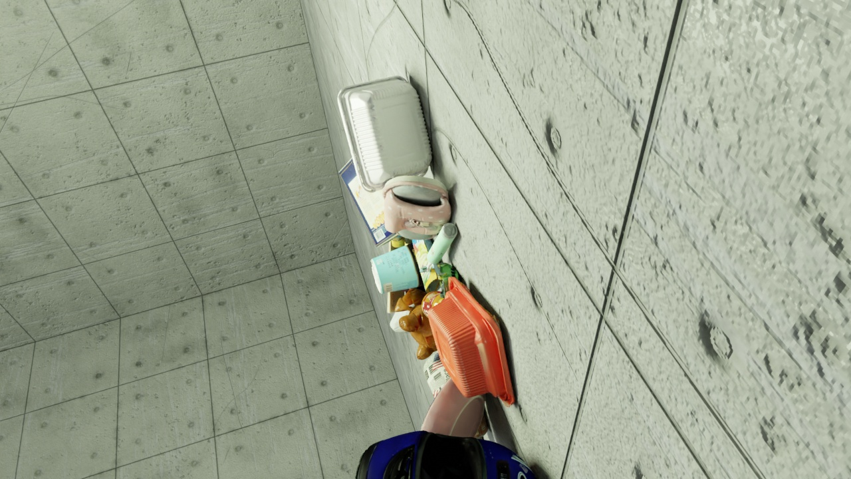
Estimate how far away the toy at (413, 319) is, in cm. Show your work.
Edges: (409, 289), (422, 359)
True size ≈ 15.9 cm
Apparent size = √((422 - 409)² + (359 - 289)²) = 71 px
Focal length ≈ 610 px
Depth = focal length × true size / apparent size = 610 × 15.9 / 71 = 136.6 cm
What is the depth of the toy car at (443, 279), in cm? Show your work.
Edges: (442, 262), (443, 298)
True size ≈ 6.2 cm
Apparent size = √((443 - 442)² + (298 - 262)²) = 36 px
Depth = focal length × true size / apparent size = 610 × 6.2 / 36 = 105.1 cm
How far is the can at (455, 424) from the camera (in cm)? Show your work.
Edges: (477, 396), (477, 438)
True size ≈ 8.0 cm
Apparent size = 438 - 396 = 42 px
Depth = focal length × true size / apparent size = 610 × 8.0 / 42 = 116.2 cm
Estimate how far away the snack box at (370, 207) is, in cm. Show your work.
Edges: (348, 161), (389, 240)
True size ≈ 17.9 cm
Apparent size = √((389 - 348)² + (240 - 161)²) = 89 px
Depth = focal length × true size / apparent size = 610 × 17.9 / 89 = 122.7 cm
